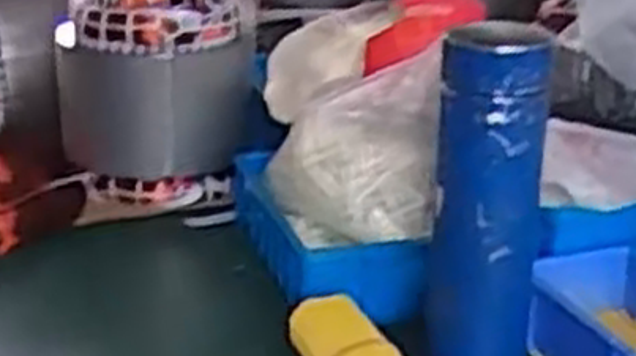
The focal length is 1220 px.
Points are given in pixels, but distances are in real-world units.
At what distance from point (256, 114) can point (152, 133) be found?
0.090m

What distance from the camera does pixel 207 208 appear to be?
3.327 feet

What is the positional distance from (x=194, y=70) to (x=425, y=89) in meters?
0.216

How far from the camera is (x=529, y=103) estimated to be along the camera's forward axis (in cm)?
67.8

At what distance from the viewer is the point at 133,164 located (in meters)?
1.048

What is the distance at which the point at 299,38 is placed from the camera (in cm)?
100.4

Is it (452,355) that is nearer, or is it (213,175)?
(452,355)

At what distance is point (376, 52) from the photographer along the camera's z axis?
3.178 ft

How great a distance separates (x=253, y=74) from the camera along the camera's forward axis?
3.412ft

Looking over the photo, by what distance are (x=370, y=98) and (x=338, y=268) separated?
0.501ft

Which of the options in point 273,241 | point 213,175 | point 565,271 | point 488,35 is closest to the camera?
point 488,35

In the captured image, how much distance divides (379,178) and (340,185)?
28 mm

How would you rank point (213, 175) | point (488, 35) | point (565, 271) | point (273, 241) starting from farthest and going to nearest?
point (213, 175) → point (273, 241) → point (565, 271) → point (488, 35)

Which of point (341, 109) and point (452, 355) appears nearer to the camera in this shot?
point (452, 355)

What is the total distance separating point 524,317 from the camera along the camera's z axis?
2.413 ft

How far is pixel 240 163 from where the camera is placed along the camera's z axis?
0.978 m

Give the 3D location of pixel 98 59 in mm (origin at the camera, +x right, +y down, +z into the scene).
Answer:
(-175, -95, 986)

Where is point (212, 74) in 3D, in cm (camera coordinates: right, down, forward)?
(-8.7, -8.5, 100.6)

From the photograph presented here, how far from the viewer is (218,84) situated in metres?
1.013

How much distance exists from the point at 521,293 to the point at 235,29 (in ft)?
1.289

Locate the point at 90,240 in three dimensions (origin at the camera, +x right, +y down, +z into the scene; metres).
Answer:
(-0.177, 0.049, 0.961)

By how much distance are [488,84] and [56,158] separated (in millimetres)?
521
